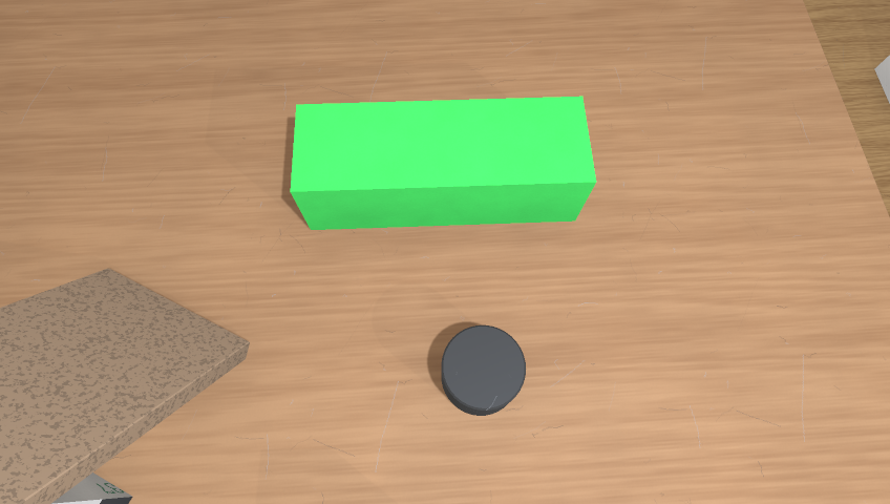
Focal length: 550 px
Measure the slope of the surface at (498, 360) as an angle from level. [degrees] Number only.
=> 0
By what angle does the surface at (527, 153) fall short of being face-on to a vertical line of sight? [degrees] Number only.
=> 0
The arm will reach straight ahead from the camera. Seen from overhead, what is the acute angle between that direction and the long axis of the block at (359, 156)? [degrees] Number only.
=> 86
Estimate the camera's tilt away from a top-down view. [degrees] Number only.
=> 22
